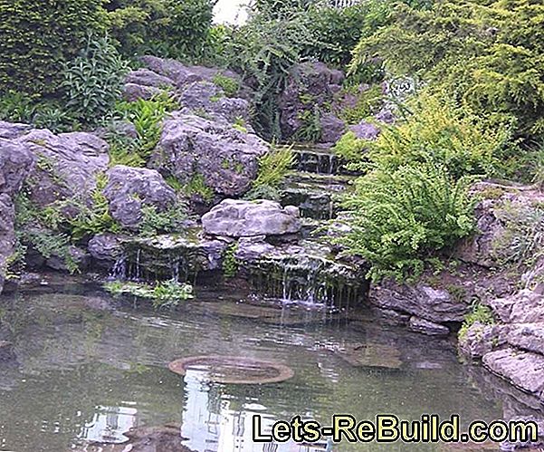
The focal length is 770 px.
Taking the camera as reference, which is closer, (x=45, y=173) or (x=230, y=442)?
(x=230, y=442)

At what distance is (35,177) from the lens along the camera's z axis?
10781mm

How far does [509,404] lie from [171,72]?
11.3 metres

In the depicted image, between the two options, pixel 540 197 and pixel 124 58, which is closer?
pixel 540 197

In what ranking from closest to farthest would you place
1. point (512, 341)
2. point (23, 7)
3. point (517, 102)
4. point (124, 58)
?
point (512, 341) → point (517, 102) → point (23, 7) → point (124, 58)

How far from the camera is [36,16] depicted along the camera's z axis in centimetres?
1255

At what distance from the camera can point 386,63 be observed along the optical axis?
12.6 m

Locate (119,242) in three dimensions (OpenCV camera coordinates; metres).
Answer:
(-2.03, 0.22, 10.30)

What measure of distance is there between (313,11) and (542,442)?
14.8 metres

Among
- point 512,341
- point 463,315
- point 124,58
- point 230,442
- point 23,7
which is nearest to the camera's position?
point 230,442

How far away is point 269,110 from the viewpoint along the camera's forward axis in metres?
16.2

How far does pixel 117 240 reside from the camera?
10.3 metres

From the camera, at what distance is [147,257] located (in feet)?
33.5

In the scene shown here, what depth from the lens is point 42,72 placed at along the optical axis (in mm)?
13008

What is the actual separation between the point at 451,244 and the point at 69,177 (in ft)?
17.9

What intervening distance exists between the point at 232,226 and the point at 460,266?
3089 millimetres

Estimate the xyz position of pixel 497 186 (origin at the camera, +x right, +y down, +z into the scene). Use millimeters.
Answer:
(2750, -486, 9430)

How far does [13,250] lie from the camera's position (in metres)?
9.55

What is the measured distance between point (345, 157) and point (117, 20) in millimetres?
5269

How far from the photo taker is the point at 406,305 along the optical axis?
8883mm

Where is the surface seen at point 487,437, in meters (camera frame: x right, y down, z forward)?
(1.52, 1.49, 5.45)

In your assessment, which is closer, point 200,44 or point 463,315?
point 463,315

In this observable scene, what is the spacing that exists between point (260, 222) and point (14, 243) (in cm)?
313
